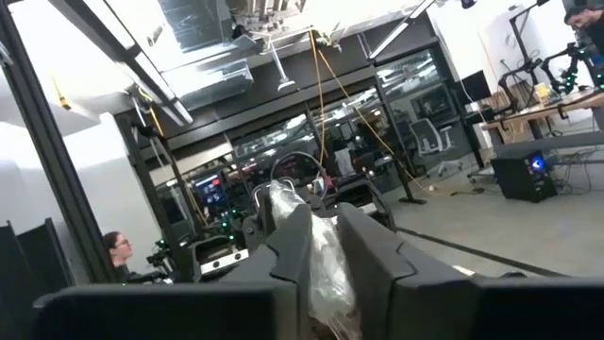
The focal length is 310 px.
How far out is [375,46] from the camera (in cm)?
487.1

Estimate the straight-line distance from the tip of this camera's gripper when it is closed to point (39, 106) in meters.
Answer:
0.661

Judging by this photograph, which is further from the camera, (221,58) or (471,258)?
(221,58)

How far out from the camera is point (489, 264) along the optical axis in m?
2.338

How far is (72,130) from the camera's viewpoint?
3.435 m

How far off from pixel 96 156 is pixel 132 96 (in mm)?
1213

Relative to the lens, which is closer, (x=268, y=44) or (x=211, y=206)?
(x=211, y=206)

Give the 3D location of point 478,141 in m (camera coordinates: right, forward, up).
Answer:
(2.670, 4.565, 0.397)

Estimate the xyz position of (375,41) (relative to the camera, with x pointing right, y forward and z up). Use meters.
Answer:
(1.189, 4.874, 2.014)

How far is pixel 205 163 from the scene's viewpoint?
4768 millimetres

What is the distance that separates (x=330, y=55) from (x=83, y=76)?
334.9 cm

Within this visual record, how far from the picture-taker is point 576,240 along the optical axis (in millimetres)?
2178

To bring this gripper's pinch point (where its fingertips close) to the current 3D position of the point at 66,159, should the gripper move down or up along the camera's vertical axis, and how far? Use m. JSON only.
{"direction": "up", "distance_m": 0.034}

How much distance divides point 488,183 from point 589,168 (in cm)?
122.0

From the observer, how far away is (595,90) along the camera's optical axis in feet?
8.292

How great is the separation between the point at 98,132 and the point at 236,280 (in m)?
4.058

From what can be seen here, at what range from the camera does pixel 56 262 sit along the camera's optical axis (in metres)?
3.308

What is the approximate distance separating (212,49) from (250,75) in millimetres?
1014

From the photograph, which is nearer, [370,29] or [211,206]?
[211,206]

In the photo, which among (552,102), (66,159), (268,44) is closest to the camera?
(66,159)

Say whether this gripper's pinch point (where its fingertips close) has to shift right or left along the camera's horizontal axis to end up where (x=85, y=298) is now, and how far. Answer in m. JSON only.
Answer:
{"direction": "left", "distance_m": 0.036}

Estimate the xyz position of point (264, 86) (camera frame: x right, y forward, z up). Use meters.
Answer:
(-0.560, 4.827, 1.276)

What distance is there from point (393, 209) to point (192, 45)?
139.94 inches

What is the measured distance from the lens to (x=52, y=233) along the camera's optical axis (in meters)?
3.508

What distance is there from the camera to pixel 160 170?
4.242 m

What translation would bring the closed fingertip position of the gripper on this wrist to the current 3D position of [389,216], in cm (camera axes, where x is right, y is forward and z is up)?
(7.6, 18.9, -2.9)

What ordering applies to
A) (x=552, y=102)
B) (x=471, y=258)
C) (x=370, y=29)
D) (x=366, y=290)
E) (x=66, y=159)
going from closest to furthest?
(x=366, y=290), (x=66, y=159), (x=471, y=258), (x=552, y=102), (x=370, y=29)
